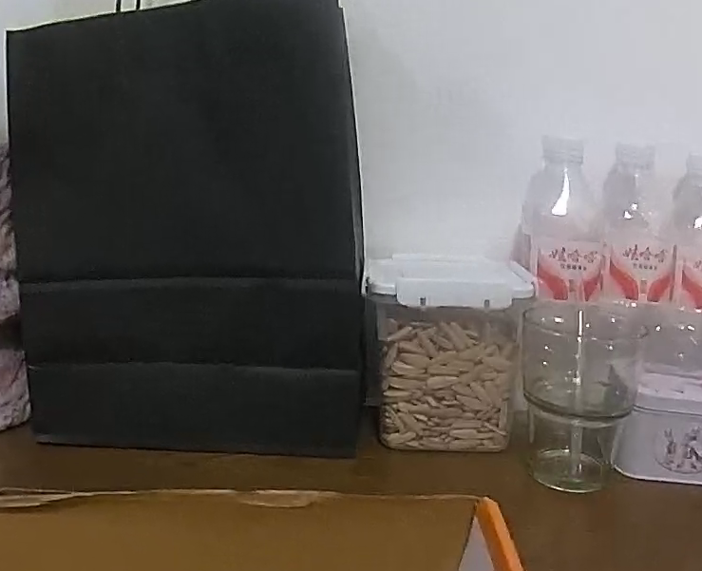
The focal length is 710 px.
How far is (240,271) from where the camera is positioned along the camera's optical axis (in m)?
0.47

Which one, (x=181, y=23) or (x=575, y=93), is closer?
(x=181, y=23)

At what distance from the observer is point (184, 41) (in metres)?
0.46

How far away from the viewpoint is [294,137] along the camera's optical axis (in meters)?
0.46

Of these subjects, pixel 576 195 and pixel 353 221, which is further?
pixel 576 195

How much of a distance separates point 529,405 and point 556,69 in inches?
10.68

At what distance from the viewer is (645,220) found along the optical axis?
20.96 inches

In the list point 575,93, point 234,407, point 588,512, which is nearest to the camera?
point 588,512

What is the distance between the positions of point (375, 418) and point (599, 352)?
0.587 feet

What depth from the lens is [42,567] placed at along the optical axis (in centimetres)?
28.9

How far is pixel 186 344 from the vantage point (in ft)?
1.59

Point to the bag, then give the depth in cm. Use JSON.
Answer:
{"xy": [190, 208], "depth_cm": 47.2}

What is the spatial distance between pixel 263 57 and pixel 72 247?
0.19 m

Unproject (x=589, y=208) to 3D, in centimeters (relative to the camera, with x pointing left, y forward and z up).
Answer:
(-18.5, 52.6, 6.6)

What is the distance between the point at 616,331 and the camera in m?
0.49

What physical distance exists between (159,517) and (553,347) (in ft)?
0.98

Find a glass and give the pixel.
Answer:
[575, 398]

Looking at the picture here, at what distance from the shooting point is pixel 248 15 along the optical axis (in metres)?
0.45

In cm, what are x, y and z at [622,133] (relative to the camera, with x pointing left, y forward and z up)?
(-22.6, 54.7, 13.4)
